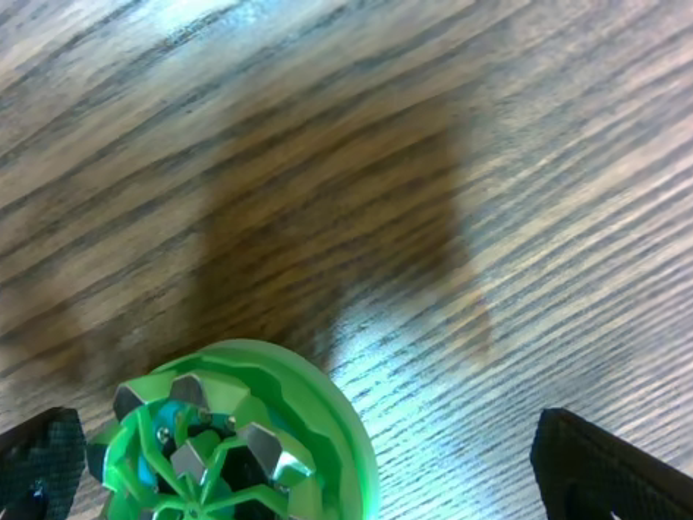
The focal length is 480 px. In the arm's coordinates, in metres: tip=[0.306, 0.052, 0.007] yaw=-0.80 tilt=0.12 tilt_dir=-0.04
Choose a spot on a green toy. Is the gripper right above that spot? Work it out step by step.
Green toy: pixel (235, 447)
Going straight down, the gripper lands at: (299, 436)
Error right in the picture ≈ -0.011 m
Error up in the picture ≈ 0.011 m (measured in the arm's xy plane; from this camera angle, the point appears below the landing spot)
Picture right, in the arm's axes = (cos(yaw), sin(yaw)) = (cos(-0.80), sin(-0.80)) = (0.697, -0.717)
Picture up, in the arm's axes = (-sin(yaw), cos(yaw)) = (0.717, 0.697)
Move = error right × picture right + error up × picture up = -0.011 × (0.697, -0.717) + 0.011 × (0.717, 0.697) = (0.000, 0.016) m
New position = tip + move = (0.306, 0.052) + (0.000, 0.016) = (0.306, 0.068) m
Distance to move = √(0.000² + 0.016²) = 0.016 m
Lined up (within 0.02 m)? 0.016 < 0.02, so yes
